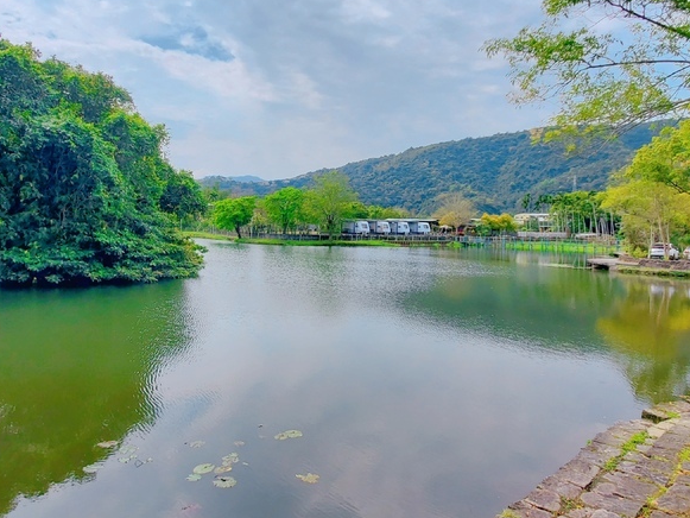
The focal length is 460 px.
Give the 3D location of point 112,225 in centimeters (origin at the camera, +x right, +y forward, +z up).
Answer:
(-863, 1718, 145)

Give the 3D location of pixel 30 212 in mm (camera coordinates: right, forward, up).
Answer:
(-10542, 15492, 1743)

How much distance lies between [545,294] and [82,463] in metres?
15.4

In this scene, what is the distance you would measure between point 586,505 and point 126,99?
74.6 feet

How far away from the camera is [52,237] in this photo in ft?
52.3

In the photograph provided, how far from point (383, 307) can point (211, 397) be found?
7.76m

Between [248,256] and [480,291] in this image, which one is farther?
[248,256]

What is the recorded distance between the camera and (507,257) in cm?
3618

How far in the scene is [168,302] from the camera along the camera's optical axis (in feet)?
43.8

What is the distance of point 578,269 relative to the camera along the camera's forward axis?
27009mm

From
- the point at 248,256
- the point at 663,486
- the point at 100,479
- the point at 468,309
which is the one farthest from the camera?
the point at 248,256

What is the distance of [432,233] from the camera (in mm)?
61676

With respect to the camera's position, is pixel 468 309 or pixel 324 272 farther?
pixel 324 272

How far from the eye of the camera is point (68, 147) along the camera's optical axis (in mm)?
14665

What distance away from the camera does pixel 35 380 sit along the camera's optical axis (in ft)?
22.3

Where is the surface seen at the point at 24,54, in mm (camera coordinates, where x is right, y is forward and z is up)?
(-10148, 14107, 6621)

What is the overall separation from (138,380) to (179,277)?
12096 mm

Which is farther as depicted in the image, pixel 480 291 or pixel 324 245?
pixel 324 245

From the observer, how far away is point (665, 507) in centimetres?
336

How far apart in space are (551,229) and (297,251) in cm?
4093

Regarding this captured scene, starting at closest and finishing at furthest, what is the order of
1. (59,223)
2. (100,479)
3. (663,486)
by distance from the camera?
1. (663,486)
2. (100,479)
3. (59,223)

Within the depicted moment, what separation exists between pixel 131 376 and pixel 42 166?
11640 mm

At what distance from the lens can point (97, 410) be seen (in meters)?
5.89
